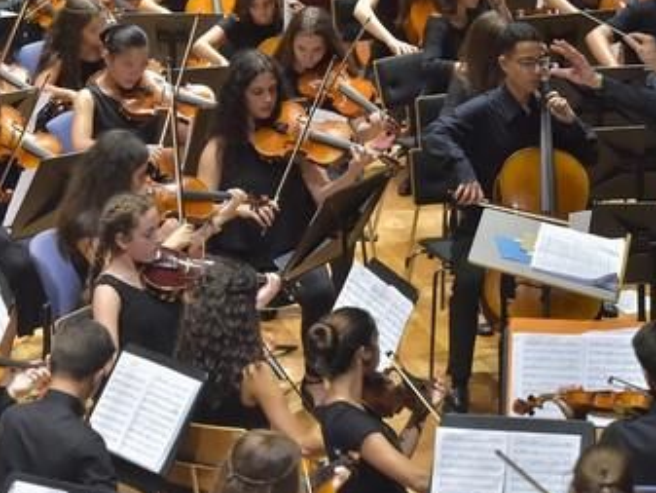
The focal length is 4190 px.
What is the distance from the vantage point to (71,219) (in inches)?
484

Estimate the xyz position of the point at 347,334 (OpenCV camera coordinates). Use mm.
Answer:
(45, 203, 9705)

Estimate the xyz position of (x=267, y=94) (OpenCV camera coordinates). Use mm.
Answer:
(-196, -494, 13619)

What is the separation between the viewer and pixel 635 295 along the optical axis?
14895 millimetres

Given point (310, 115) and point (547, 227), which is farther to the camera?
point (310, 115)

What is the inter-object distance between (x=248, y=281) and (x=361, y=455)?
1.01 meters

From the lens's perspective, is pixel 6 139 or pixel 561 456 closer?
pixel 561 456

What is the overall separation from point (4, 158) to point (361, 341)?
4780mm

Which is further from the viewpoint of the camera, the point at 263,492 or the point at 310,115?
the point at 310,115

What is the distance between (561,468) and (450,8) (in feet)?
20.9

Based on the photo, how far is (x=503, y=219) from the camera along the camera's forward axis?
11.7 metres

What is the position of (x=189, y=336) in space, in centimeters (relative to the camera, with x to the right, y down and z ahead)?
(-35, 22, 1049)

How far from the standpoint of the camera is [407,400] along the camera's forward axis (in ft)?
33.8

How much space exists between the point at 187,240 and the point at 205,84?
267 centimetres

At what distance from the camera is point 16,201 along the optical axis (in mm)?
12587

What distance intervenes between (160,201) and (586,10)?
4.26 meters

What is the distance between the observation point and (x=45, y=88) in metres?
15.4

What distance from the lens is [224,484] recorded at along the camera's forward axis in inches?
345

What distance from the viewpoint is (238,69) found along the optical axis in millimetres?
13567

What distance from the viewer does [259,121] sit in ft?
45.4

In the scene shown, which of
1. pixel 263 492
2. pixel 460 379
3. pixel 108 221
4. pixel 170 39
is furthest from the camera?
pixel 170 39

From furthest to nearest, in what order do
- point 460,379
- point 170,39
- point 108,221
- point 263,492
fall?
point 170,39 > point 460,379 > point 108,221 > point 263,492

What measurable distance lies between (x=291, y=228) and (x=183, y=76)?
1299 mm
